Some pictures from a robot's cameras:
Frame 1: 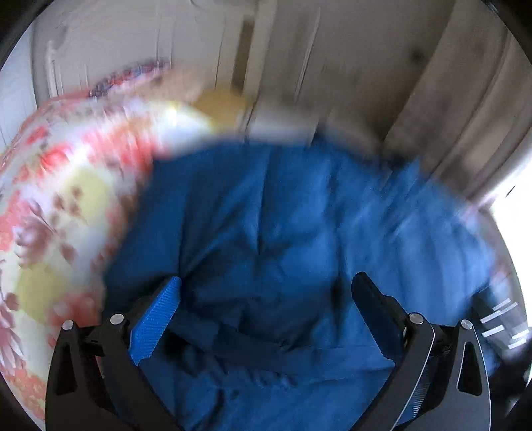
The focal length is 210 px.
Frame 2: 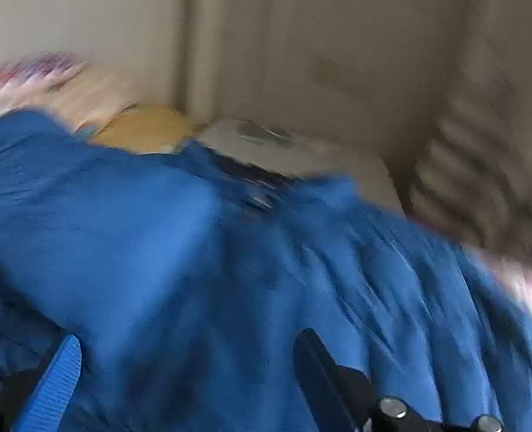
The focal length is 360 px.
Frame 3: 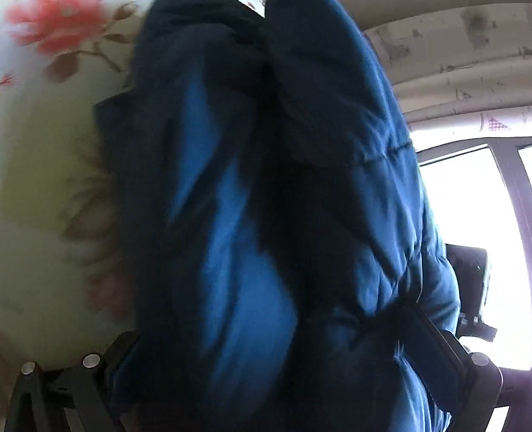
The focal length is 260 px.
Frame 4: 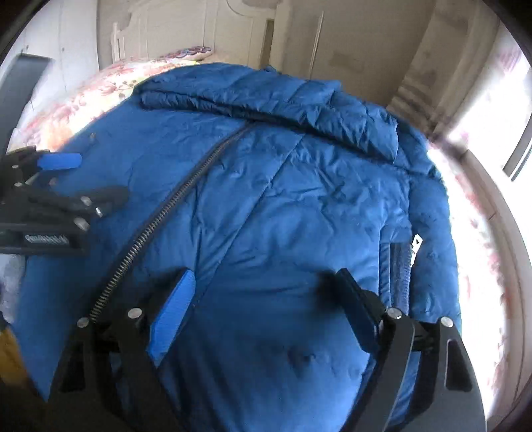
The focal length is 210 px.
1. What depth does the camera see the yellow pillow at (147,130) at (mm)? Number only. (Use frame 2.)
884
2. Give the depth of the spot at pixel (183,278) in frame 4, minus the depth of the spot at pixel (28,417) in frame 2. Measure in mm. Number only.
39
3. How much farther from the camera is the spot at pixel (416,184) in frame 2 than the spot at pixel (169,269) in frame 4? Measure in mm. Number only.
710
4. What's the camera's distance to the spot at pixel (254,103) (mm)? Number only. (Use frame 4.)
222
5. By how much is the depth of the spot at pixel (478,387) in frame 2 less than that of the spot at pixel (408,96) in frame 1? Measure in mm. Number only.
548
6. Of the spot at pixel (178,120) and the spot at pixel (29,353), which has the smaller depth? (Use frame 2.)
spot at pixel (29,353)
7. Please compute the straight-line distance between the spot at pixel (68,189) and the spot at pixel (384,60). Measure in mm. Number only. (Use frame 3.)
1072
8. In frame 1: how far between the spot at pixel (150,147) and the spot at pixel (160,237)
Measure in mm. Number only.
172
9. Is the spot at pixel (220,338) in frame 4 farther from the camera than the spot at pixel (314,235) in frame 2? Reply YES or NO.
NO
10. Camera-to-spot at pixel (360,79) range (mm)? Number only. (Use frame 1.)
732
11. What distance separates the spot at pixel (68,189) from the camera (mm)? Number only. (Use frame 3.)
90
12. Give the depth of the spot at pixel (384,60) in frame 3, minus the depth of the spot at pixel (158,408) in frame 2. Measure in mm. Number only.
670
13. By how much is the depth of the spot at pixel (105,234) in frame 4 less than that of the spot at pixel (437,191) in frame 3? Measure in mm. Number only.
940
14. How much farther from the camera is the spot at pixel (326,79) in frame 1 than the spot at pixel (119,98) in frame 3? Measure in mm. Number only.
650
